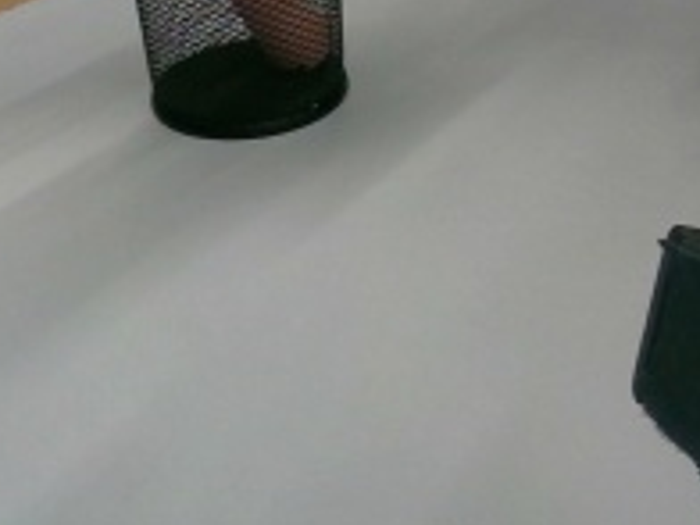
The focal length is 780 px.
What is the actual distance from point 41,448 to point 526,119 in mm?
216

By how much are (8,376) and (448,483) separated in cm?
11.9

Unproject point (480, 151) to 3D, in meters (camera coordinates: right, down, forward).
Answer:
(0.046, -0.040, 0.292)

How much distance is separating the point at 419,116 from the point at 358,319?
0.121 metres

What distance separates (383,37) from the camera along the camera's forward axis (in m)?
0.377

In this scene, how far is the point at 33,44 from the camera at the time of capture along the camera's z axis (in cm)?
39.3

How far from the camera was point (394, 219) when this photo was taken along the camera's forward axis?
0.259 meters

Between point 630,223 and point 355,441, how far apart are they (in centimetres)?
12.3

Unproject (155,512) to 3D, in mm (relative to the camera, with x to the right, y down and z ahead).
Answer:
(-44, 57, 169)

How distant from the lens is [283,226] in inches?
10.13

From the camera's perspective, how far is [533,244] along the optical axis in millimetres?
247

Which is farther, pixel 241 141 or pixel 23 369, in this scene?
pixel 241 141

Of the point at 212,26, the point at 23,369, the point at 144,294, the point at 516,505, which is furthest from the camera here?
the point at 212,26

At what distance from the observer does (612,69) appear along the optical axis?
343mm

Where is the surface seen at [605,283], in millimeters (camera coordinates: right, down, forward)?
(71, 6, 232)

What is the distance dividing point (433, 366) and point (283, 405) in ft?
0.133

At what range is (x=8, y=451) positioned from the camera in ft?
0.596

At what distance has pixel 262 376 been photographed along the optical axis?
0.666ft

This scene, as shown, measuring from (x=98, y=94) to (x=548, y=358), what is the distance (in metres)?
0.234

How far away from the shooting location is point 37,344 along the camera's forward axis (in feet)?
0.695

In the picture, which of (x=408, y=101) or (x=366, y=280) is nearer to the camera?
(x=366, y=280)

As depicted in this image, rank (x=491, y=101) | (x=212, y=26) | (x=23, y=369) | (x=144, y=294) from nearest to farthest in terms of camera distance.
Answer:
(x=23, y=369) → (x=144, y=294) → (x=212, y=26) → (x=491, y=101)

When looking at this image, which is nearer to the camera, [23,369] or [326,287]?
[23,369]
